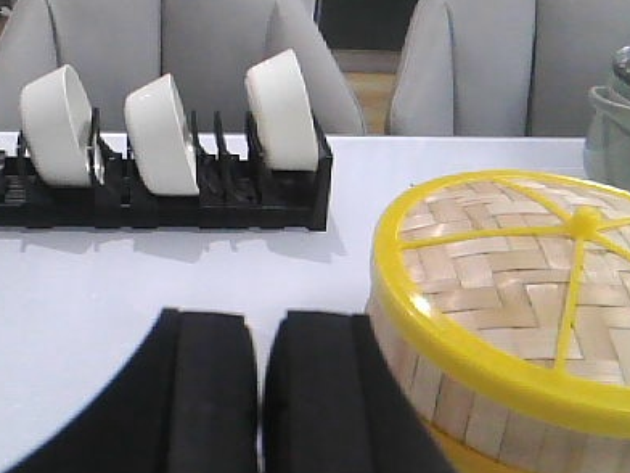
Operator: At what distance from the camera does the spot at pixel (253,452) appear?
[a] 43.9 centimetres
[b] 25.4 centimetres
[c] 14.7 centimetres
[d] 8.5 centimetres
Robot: d
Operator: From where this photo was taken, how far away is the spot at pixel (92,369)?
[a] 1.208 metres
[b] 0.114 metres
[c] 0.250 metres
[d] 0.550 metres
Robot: d
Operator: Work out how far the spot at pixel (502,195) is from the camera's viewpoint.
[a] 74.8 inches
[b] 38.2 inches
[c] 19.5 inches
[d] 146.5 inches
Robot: c
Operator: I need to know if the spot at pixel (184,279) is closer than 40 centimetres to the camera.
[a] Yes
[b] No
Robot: b
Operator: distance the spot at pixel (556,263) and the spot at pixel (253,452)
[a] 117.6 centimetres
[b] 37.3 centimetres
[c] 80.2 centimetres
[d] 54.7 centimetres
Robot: b
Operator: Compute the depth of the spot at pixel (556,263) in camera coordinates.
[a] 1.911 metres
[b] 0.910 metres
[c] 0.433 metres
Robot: c
